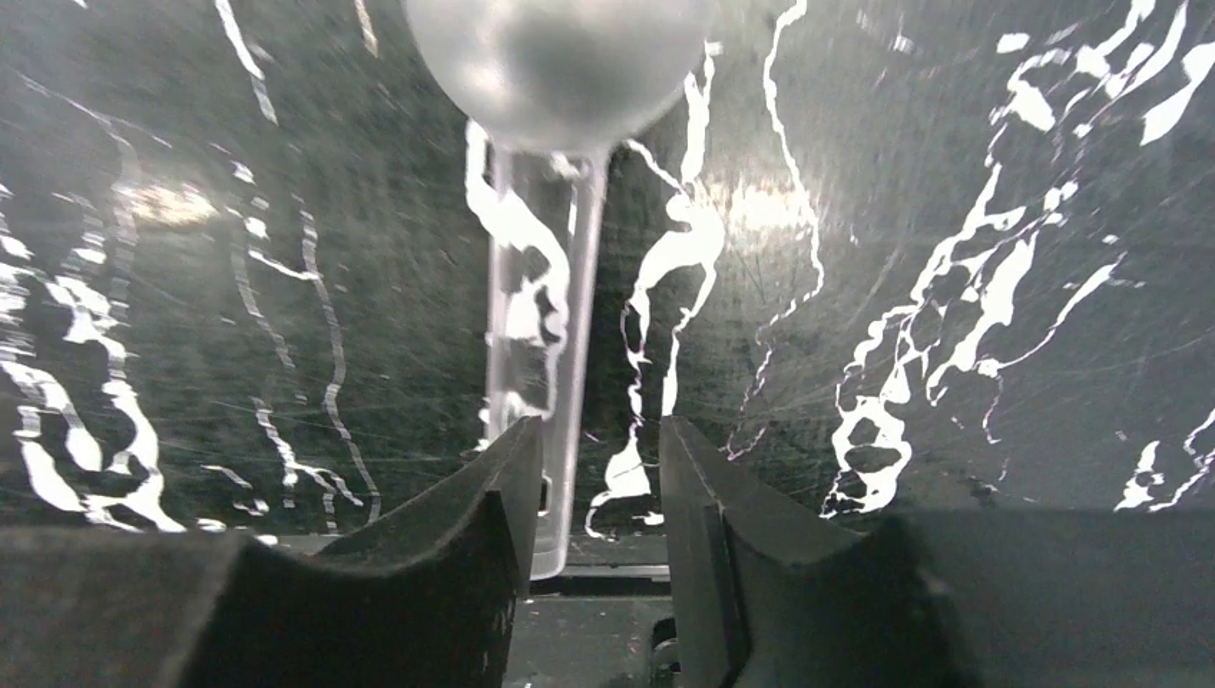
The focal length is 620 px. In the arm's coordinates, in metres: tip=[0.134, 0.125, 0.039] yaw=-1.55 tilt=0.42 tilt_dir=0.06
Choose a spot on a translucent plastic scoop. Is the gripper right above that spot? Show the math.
Translucent plastic scoop: at (563, 70)
Where the gripper would land: (602, 369)
Gap right in the picture ≈ -0.006 m
Gap up in the picture ≈ 0.078 m
Picture right, in the arm's axes = (cos(yaw), sin(yaw)) = (cos(-1.55), sin(-1.55)) = (0.021, -1.000)
Picture up, in the arm's axes = (-sin(yaw), cos(yaw)) = (1.000, 0.021)
Move = gap right * picture right + gap up * picture up = -0.006 * (0.021, -1.000) + 0.078 * (1.000, 0.021) = (0.078, 0.008) m
Goal = tip + move = (0.134, 0.125) + (0.078, 0.008) = (0.212, 0.133) m
Distance to move = sqrt(0.078^2 + 0.008^2) = 0.078 m
Lined up (within 0.02 m)? 0.078 >= 0.02, so no
